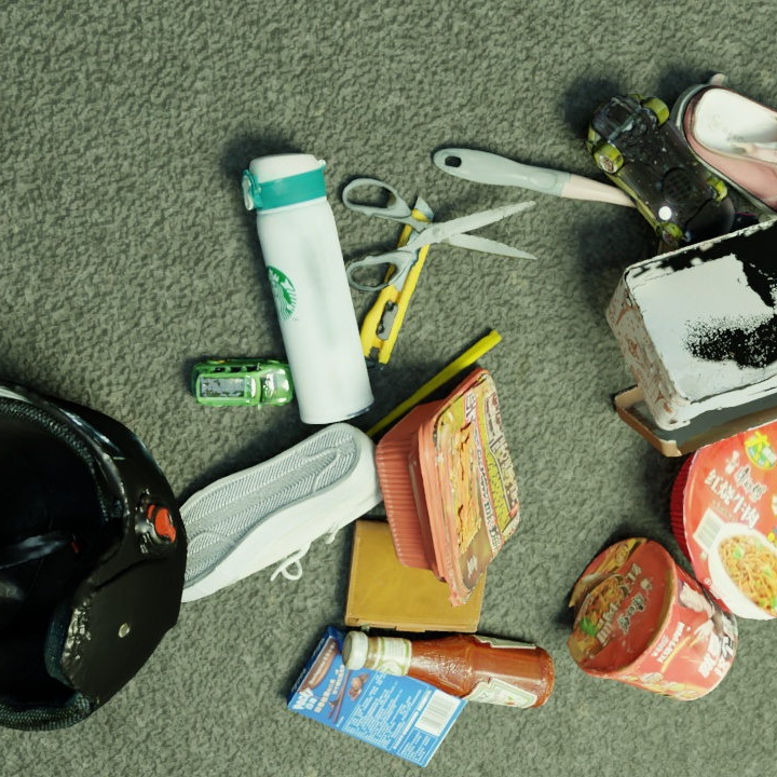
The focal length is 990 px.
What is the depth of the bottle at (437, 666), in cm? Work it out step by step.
Opposite edges: (343, 645), (554, 680)
Real size across the view ≈ 20.3 cm
Apparent size = √((554 − 343)² + (680 − 645)²) = 214 px
Depth = focal length × real size ÷ apparent size = 990 × 20.3 ÷ 214 = 93.9 cm
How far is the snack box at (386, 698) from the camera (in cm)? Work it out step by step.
Opposite edges: (306, 663), (443, 741)
Real size across the view ≈ 15.3 cm
Apparent size = √((443 − 306)² + (741 − 663)²) = 158 px
Depth = focal length × real size ÷ apparent size = 990 × 15.3 ÷ 158 = 95.9 cm
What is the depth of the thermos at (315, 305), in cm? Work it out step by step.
Opposite edges: (279, 154), (334, 422)
Real size across the view ≈ 23.1 cm
Apparent size = √((334 − 279)² + (422 − 154)²) = 274 px
Depth = focal length × real size ÷ apparent size = 990 × 23.1 ÷ 274 = 83.5 cm
